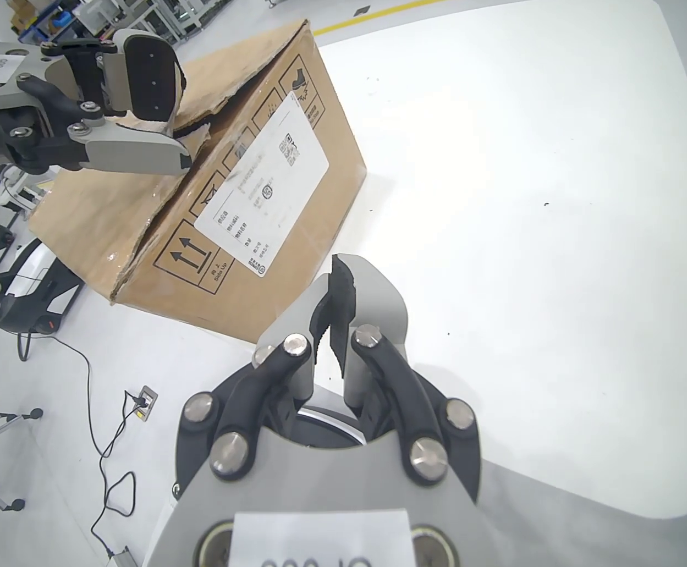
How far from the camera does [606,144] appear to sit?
22.4 centimetres

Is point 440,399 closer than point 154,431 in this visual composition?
Yes

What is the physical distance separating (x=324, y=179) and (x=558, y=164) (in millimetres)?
221

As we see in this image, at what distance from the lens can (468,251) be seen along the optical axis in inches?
9.31

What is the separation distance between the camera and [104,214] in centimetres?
17.4

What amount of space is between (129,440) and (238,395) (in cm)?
147.1

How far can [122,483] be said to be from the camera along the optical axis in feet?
3.214

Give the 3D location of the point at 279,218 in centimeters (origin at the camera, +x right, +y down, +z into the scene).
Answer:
(-5.6, -5.5, 21.9)

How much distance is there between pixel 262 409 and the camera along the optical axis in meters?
0.068

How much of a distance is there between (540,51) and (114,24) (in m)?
6.081

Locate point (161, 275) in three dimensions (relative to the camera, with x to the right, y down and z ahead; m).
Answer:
(-0.111, -0.005, 0.153)

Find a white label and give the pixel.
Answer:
[262,198]

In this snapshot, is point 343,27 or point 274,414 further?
point 343,27

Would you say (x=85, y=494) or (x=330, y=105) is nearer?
(x=330, y=105)

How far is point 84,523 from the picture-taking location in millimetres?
962

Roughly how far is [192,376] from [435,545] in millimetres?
1256

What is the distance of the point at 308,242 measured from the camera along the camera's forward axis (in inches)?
10.16

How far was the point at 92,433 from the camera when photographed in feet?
3.751
